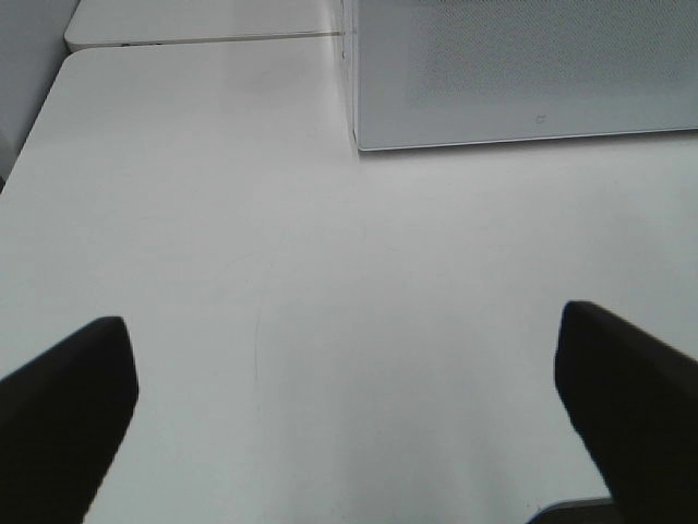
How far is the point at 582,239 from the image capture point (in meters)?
0.47

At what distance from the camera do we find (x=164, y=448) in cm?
36.6

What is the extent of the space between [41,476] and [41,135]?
59.7 centimetres

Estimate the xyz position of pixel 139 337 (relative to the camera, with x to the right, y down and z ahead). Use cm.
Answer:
(-16.2, 7.8, 42.2)

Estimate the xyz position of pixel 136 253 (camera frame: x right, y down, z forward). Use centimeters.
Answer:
(-18.6, 1.4, 47.9)

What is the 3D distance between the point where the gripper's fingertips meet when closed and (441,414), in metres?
0.28

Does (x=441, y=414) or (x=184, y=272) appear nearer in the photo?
(x=441, y=414)

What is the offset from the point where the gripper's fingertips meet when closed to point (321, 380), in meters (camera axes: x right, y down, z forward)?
(-0.019, 0.073, 0.274)

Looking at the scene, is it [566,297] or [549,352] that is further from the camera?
[566,297]

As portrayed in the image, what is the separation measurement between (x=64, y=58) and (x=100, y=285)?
1.355 ft

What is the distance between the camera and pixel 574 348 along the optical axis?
11.5cm

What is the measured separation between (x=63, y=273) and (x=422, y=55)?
1.178 feet

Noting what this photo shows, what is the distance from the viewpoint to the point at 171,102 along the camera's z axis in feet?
2.06

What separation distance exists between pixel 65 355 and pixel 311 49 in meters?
0.65

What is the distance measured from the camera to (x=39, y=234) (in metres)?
0.50

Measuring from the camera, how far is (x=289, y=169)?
0.55m

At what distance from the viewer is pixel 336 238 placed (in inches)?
19.05

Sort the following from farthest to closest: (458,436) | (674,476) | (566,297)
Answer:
(566,297), (458,436), (674,476)

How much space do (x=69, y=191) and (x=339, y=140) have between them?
0.27 m

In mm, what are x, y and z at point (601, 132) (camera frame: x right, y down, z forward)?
(255, -105, 543)

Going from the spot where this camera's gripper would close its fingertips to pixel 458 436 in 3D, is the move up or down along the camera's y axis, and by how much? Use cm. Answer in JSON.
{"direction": "down", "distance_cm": 10.2}

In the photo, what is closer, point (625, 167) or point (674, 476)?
point (674, 476)

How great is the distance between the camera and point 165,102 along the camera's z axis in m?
0.62

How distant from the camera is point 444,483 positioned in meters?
0.35

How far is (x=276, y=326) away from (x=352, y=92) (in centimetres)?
23.6

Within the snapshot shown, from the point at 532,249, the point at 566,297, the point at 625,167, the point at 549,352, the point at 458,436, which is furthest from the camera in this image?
the point at 625,167

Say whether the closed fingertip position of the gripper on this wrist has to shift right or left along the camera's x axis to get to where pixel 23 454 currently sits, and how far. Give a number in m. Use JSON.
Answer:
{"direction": "left", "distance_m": 0.049}
